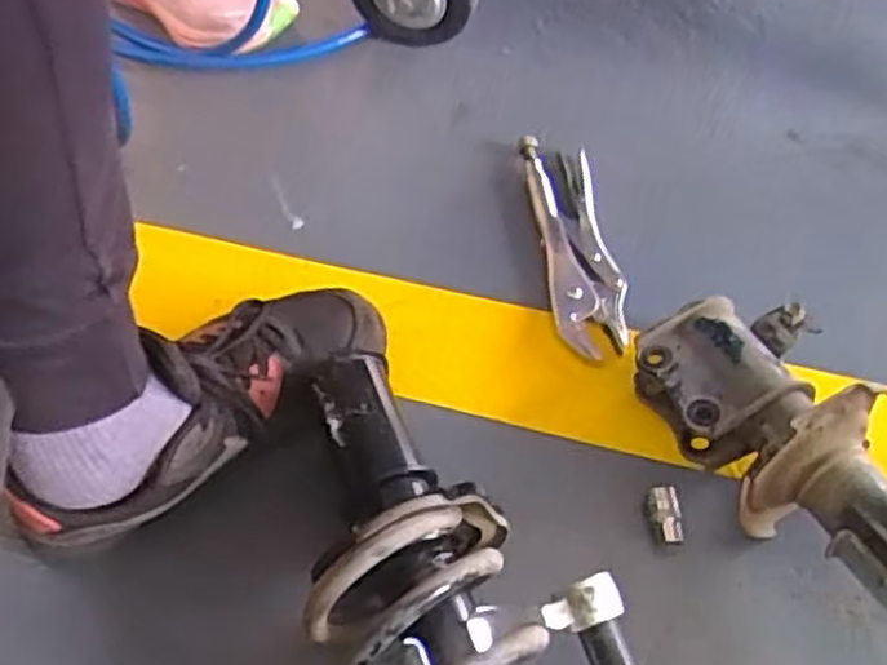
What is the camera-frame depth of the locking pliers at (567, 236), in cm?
76.8
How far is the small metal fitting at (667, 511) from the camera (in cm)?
63.4
